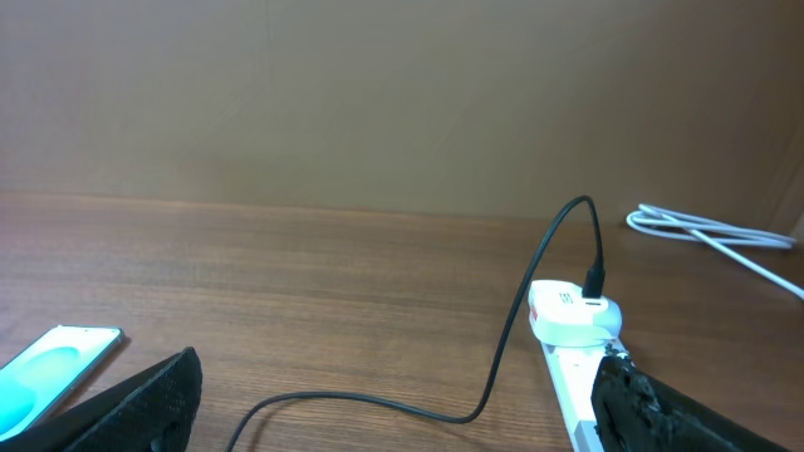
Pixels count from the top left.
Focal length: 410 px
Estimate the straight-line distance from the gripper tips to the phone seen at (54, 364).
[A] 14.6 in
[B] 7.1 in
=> [A] 14.6 in
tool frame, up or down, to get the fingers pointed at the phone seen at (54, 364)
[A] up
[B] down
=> [B] down
